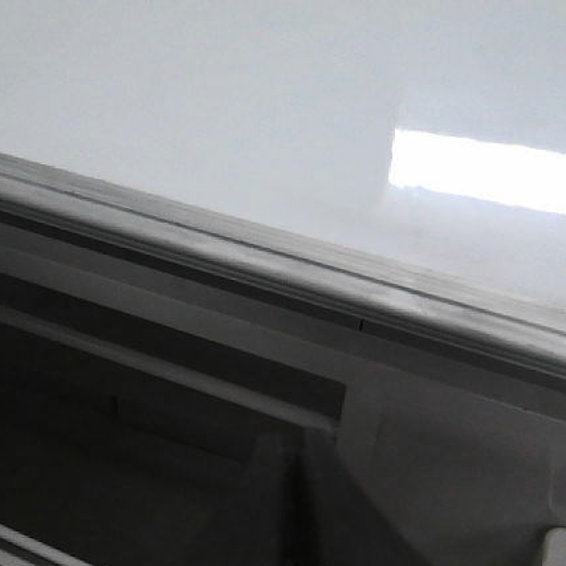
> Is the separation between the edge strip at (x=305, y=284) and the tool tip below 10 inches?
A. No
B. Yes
B.
